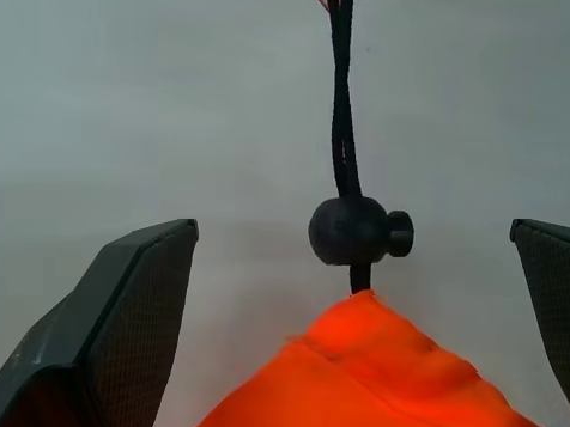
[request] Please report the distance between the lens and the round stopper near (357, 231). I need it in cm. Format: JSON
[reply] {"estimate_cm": 9.7}
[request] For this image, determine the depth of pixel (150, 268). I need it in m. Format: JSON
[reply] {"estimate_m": 0.077}
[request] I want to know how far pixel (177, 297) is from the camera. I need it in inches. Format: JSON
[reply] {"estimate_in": 3.6}
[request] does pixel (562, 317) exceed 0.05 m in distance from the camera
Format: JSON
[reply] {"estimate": true}
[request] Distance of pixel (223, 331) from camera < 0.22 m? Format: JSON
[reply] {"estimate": true}
